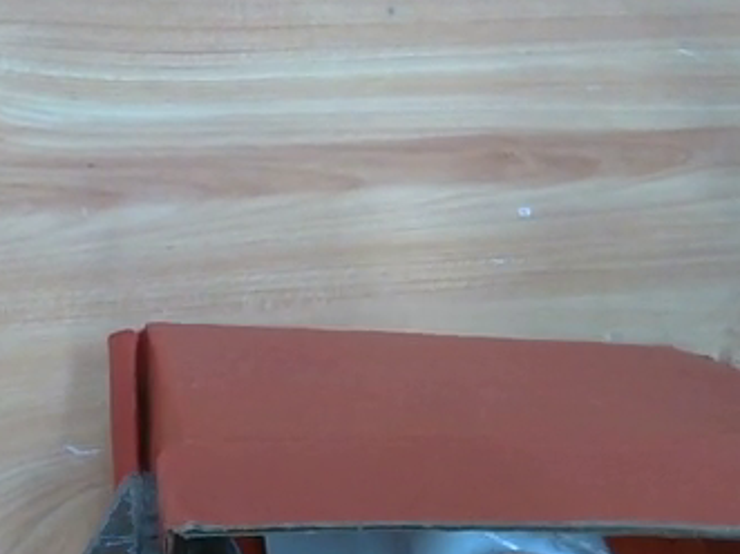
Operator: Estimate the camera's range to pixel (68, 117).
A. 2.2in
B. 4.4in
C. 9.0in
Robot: C
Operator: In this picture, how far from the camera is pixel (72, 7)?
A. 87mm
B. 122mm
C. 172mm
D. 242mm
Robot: D
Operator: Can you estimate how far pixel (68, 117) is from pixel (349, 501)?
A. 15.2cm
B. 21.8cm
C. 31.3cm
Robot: A
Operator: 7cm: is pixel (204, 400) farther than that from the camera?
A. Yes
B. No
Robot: A
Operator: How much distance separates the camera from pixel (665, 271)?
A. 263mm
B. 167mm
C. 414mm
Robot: A
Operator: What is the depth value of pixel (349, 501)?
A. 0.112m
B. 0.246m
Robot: A
